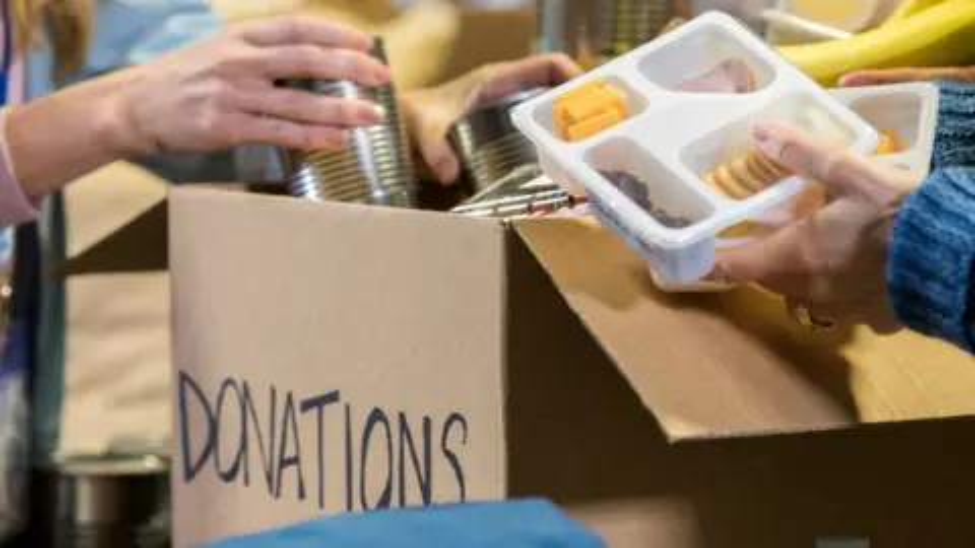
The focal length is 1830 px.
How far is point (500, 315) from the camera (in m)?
1.040
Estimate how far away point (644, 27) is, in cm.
146.4
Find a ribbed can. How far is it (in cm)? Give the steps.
Position in the image: (362, 153)
Edges: (344, 199), (380, 39)
Size in pixels = sqrt((380 - 344)**2 + (199 - 39)**2) = 164 px
True size ~ 11.6 cm
Distance from the camera = focal length * true size / size in pixels = 1830 * 11.6 / 164 = 129.4 cm
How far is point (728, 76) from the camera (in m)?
1.070
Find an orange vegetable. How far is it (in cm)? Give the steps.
Position in the image: (588, 110)
Edges: (555, 124), (624, 98)
Size in pixels = sqrt((624 - 555)**2 + (124 - 98)**2) = 74 px
True size ~ 4.2 cm
Distance from the camera = focal length * true size / size in pixels = 1830 * 4.2 / 74 = 103.9 cm
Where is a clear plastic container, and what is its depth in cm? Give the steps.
Position in the image: (687, 139)
Edges: (565, 187), (817, 86)
Size in pixels = sqrt((817 - 565)**2 + (187 - 86)**2) = 271 px
True size ~ 15.1 cm
Distance from the camera = focal length * true size / size in pixels = 1830 * 15.1 / 271 = 102.0 cm
